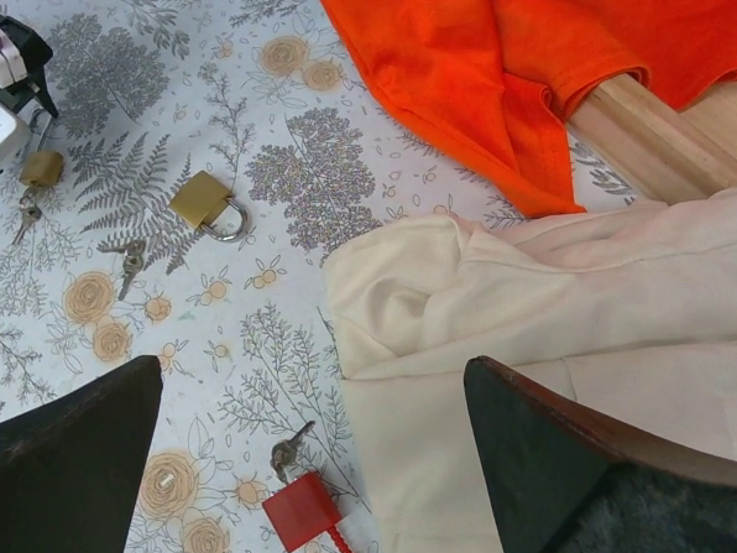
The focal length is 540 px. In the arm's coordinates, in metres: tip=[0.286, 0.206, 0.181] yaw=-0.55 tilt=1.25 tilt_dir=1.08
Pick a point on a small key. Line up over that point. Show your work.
Small key: at (286, 450)
Going straight down, the gripper lands at: (369, 432)
Gap right in the picture ≈ -0.054 m
Gap up in the picture ≈ -0.004 m
Picture right, in the arm's axes = (cos(yaw), sin(yaw)) = (cos(-0.55), sin(-0.55)) = (0.853, -0.523)
Picture up, in the arm's axes = (-sin(yaw), cos(yaw)) = (0.523, 0.853)
Move = gap right * picture right + gap up * picture up = -0.054 * (0.853, -0.523) + (-0.004) * (0.523, 0.853) = (-0.048, 0.025) m
Goal = tip + move = (0.286, 0.206) + (-0.048, 0.025) = (0.238, 0.231) m
Distance to move = sqrt((-0.048)^2 + 0.025^2) = 0.054 m
Lined up before the move (within 0.02 m)? 0.054 >= 0.02, so no
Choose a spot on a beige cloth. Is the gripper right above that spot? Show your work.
Beige cloth: at (651, 306)
Going straight down, the gripper lands at: (369, 432)
Gap right in the picture ≈ 0.128 m
Gap up in the picture ≈ 0.043 m
Picture right, in the arm's axes = (cos(yaw), sin(yaw)) = (cos(-0.55), sin(-0.55)) = (0.853, -0.523)
Picture up, in the arm's axes = (-sin(yaw), cos(yaw)) = (0.523, 0.853)
Move = gap right * picture right + gap up * picture up = 0.128 * (0.853, -0.523) + 0.043 * (0.523, 0.853) = (0.132, -0.030) m
Goal = tip + move = (0.286, 0.206) + (0.132, -0.030) = (0.418, 0.176) m
Distance to move = sqrt(0.132^2 + (-0.030)^2) = 0.135 m
Lined up (within 0.02 m)? 0.135 >= 0.02, so no
